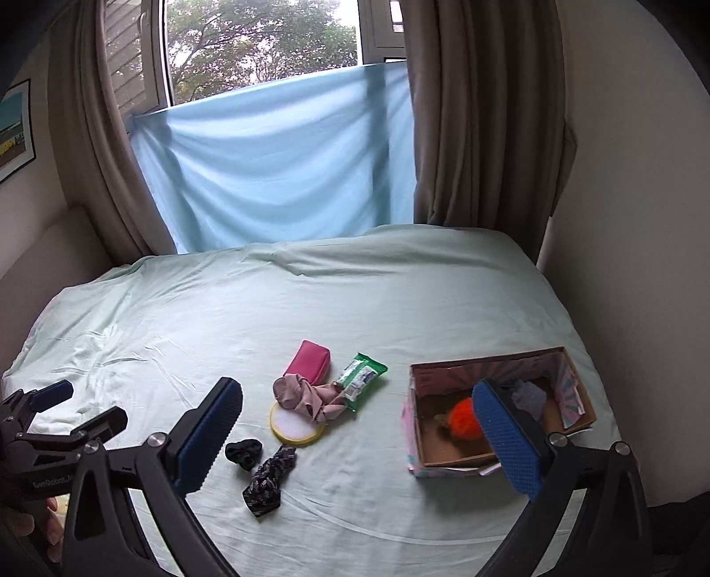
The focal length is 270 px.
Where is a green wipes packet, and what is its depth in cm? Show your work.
Position in the image: (363, 369)
Endpoints: (344, 369), (367, 387)
Span in the image = √((367 - 344)² + (387 - 369)²) = 29 px
Real span ≈ 5.2 cm
Distance = focal length × real span / span in the image = 270 × 5.2 / 29 = 48.4 cm
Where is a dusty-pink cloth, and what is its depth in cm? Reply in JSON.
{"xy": [321, 403], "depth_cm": 43.0}
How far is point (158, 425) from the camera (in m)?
0.415
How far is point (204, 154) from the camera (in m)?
0.830
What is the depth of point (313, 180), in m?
0.936
